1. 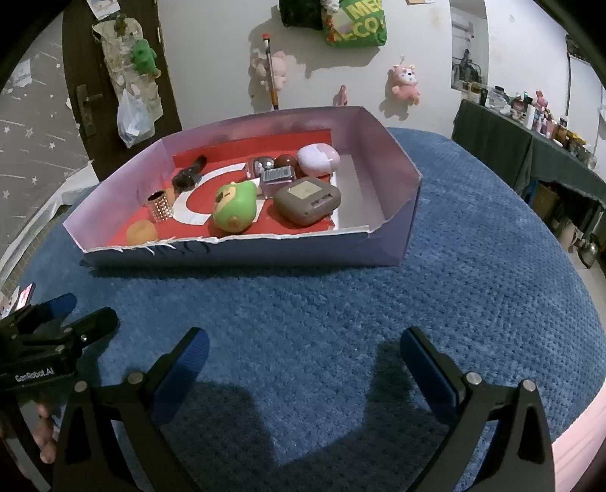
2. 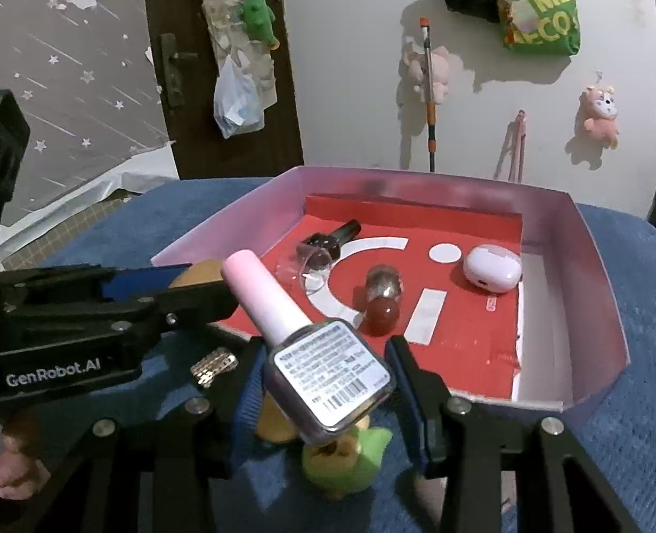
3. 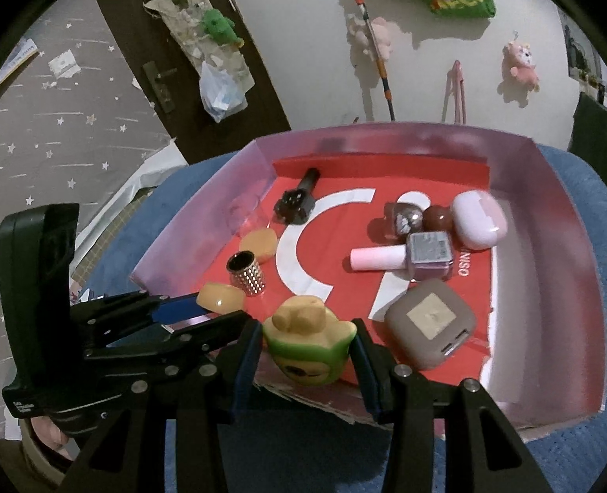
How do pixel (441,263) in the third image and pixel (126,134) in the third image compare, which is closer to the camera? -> I'd say pixel (441,263) in the third image.
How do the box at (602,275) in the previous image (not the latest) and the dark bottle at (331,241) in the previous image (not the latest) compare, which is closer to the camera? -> It's the box.
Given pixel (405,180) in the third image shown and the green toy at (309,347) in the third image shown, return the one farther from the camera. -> Pixel (405,180) in the third image shown, by depth.
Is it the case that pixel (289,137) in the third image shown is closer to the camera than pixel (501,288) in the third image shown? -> No.
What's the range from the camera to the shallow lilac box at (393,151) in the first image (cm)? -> 14.7 centimeters or so.
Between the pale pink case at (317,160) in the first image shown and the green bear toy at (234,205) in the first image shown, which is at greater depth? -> The pale pink case is more distant.
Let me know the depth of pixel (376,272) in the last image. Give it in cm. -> 17.9 centimeters.
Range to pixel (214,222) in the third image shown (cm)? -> Its depth is about 24.9 centimeters.
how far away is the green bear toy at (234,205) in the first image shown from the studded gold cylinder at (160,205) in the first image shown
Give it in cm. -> Straight line: 11.1 centimeters.
